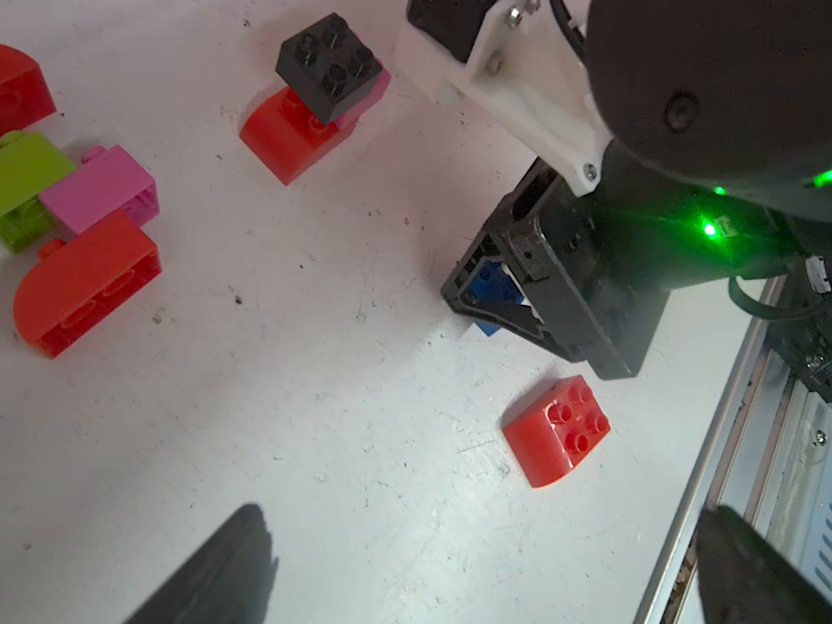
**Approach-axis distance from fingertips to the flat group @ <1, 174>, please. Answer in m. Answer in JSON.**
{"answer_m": 0.108}

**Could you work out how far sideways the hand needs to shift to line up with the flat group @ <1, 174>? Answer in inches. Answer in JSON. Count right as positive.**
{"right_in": -6.4}

